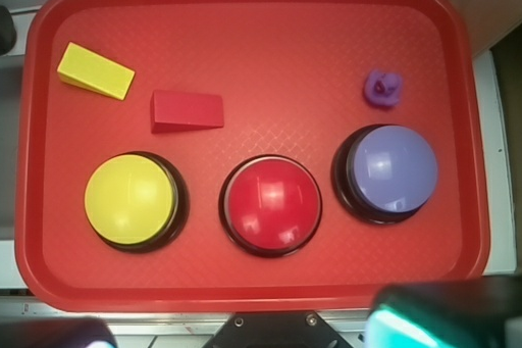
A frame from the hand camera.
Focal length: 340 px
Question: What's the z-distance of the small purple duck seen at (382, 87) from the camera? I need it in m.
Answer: It's roughly 0.289 m from the lens.

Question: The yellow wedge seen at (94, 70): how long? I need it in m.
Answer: It's about 0.060 m long.

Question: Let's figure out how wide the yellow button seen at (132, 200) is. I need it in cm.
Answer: I'd say 6.9 cm.

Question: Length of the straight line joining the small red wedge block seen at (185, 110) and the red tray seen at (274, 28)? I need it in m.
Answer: roughly 0.118 m

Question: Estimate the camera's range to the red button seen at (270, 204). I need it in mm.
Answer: 263 mm from the camera.

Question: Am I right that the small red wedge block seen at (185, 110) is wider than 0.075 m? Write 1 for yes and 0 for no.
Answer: 0

